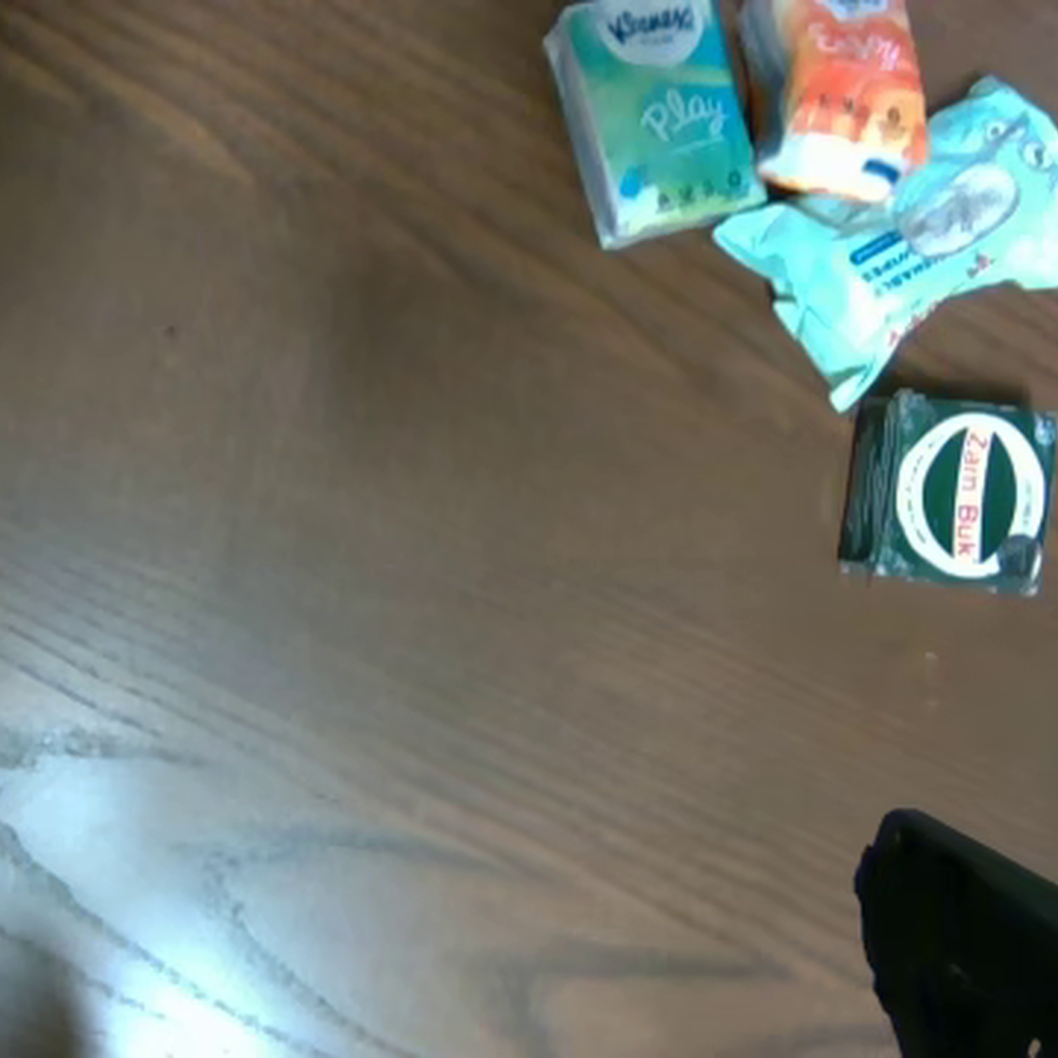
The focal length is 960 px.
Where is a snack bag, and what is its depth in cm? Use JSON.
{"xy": [833, 60], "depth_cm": 28.8}
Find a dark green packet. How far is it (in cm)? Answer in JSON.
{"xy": [956, 456], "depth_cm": 32.2}
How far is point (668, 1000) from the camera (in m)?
0.340
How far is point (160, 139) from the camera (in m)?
0.310
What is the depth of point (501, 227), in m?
0.324
